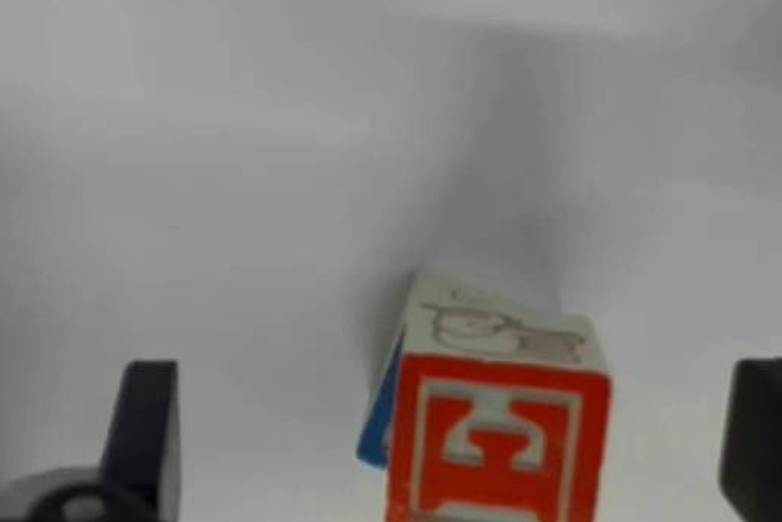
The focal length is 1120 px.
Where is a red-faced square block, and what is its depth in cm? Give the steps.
Location: (497, 421)
Edge pixels: (391, 443), (598, 469)
Apparent size = √((598 - 391)² + (469 - 443)²) = 209 px
Actual size ≈ 2.9 cm
Distance = focal length · actual size / apparent size = 1120 · 2.9 / 209 = 15.5 cm
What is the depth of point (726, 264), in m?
0.208
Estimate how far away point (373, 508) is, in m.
0.233
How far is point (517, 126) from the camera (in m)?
0.210
